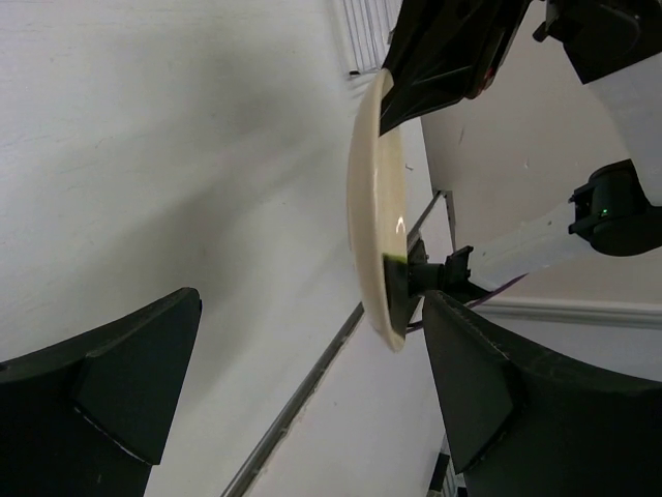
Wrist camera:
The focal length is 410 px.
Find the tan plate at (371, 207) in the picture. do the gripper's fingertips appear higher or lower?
The gripper's fingertips are lower in the picture.

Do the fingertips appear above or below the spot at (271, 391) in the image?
In the image, the fingertips are above the spot at (271, 391).

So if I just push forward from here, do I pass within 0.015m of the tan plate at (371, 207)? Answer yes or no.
No.

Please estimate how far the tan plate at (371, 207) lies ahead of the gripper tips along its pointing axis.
I'd say 0.049m.

